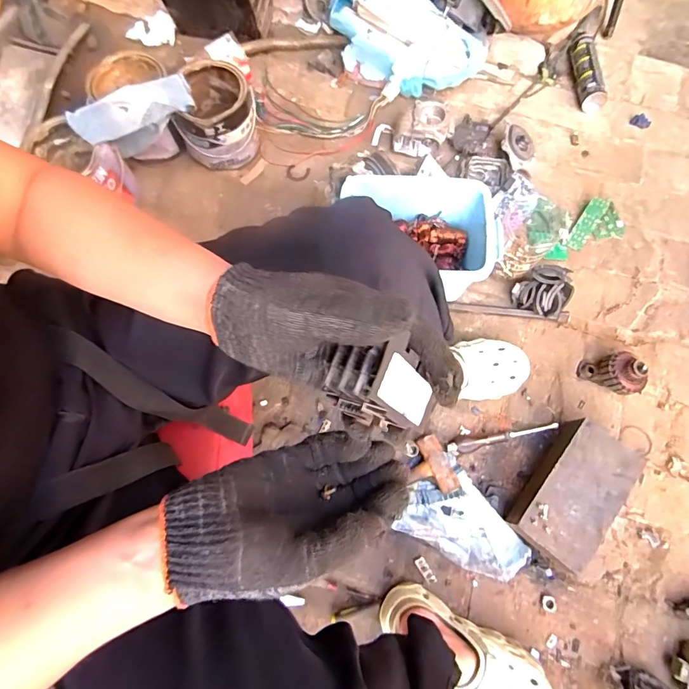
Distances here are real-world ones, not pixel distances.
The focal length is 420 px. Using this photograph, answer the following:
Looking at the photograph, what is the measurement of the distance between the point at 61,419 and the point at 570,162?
105.7 centimetres

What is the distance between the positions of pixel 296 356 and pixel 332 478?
0.305 feet

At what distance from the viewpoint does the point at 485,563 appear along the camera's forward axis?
0.682 meters

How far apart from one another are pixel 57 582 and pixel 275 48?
3.994ft

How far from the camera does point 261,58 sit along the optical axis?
3.499 ft

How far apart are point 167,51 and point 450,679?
142.4cm

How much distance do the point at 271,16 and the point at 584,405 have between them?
120.0cm

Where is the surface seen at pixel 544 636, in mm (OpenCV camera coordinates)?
(315, 458, 655)

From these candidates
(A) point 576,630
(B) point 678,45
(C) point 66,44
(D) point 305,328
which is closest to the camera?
(D) point 305,328

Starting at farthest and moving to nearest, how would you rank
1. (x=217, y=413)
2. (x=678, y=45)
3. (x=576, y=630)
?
(x=678, y=45), (x=576, y=630), (x=217, y=413)

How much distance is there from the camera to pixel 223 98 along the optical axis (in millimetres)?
944

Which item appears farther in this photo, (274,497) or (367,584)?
(367,584)

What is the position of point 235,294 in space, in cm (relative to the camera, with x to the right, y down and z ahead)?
(-6.4, -2.9, 24.2)

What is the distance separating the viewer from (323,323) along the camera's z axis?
0.216 m

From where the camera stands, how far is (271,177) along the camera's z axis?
38.52 inches

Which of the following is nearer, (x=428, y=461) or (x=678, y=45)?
(x=428, y=461)

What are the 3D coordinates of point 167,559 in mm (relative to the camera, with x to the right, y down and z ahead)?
(-98, 119, 231)

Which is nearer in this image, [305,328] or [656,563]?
[305,328]

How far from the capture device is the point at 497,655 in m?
0.593

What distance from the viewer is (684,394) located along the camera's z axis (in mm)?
759

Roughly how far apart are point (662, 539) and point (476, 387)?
39.3 centimetres

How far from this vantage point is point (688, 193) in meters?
0.890

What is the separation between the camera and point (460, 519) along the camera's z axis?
0.709 meters
